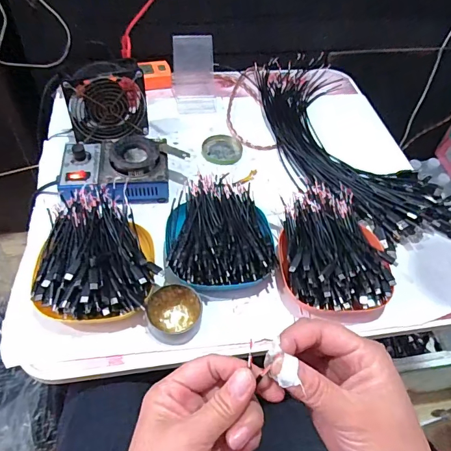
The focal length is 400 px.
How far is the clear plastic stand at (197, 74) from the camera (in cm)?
72.4
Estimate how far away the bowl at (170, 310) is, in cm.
46.4
